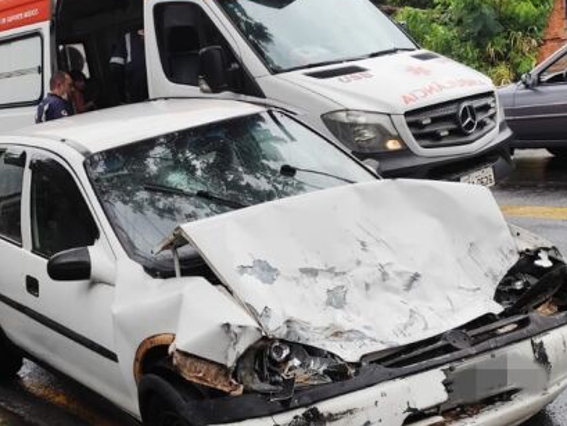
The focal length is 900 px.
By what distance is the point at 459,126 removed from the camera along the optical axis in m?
7.52

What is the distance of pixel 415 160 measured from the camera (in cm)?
718

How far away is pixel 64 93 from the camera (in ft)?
28.0

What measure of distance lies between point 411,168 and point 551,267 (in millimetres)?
3084

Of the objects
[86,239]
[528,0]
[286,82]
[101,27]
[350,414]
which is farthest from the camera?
[528,0]

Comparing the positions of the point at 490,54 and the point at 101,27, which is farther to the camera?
the point at 490,54

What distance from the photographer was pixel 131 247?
13.0ft

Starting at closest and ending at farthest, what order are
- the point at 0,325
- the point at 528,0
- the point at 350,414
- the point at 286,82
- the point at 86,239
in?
the point at 350,414 → the point at 86,239 → the point at 0,325 → the point at 286,82 → the point at 528,0

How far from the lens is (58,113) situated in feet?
27.4

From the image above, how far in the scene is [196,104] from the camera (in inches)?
204

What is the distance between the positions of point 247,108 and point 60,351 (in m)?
1.65

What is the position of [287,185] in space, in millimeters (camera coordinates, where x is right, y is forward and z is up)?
(19, 4492, 137)

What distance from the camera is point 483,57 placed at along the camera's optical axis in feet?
55.5

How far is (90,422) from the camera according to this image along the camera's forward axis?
16.2ft

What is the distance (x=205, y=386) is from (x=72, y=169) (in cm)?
163

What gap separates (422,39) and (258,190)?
1361 cm

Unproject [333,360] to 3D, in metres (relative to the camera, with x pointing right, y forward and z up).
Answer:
(0.18, 3.31, -0.54)

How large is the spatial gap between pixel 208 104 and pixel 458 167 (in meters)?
3.09

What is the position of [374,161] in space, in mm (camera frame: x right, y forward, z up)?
(700, 7012, 393)

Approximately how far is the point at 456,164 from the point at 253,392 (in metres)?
4.70

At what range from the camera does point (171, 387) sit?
3.40 metres

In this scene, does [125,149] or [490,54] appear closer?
[125,149]

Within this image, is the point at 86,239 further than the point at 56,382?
No
